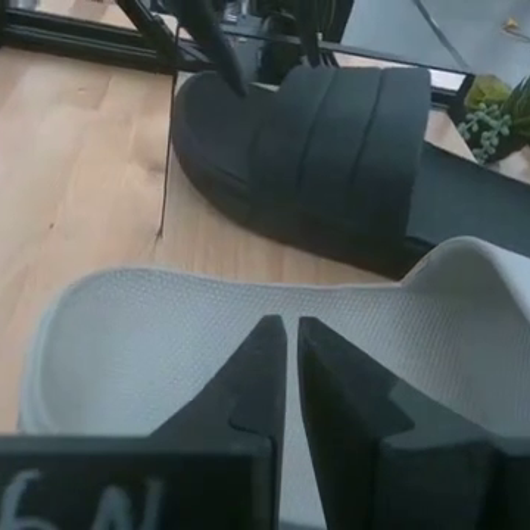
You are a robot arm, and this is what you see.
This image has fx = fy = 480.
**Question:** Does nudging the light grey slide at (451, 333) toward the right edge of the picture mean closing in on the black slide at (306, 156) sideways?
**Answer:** No

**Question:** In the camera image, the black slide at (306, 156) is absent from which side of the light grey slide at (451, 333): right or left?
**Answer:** Right

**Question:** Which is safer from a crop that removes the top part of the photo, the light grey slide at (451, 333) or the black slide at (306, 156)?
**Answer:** The light grey slide

